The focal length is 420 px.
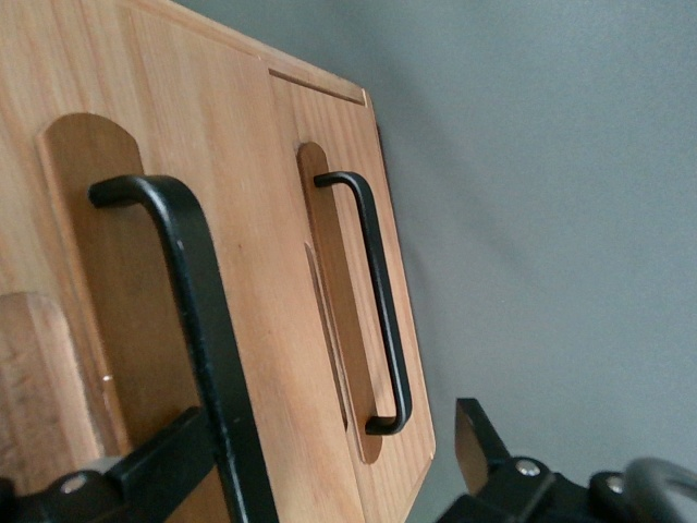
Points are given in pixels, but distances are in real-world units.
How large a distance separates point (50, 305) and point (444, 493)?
40.5 centimetres

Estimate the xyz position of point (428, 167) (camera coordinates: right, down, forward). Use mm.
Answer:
(64, -81, 358)

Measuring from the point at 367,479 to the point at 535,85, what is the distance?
0.989ft

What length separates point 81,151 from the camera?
4.72 inches

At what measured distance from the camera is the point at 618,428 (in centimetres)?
33.0

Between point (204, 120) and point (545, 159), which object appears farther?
point (545, 159)

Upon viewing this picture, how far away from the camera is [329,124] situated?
0.284 metres

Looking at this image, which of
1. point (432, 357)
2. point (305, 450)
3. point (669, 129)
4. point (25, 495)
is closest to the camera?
point (25, 495)

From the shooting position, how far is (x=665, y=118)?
282mm

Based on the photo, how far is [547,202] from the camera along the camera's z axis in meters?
0.323

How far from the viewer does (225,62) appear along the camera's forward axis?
191 mm

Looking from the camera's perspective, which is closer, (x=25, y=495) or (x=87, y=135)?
(x=25, y=495)

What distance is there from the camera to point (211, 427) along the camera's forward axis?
110 millimetres

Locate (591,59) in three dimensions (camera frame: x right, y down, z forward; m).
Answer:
(0.168, -0.143, 0.293)

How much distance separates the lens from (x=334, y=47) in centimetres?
37.3

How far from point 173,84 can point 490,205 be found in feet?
0.844

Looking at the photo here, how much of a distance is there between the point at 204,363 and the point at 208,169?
9.1 centimetres

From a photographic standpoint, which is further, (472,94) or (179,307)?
(472,94)

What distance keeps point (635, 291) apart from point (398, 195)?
0.653 ft

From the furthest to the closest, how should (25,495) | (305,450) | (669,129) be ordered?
(669,129) > (305,450) > (25,495)

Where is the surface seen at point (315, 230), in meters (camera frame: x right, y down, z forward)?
(-0.022, -0.018, 0.243)

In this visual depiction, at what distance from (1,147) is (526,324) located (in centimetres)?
34.4

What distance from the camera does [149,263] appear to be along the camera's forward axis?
13.2cm
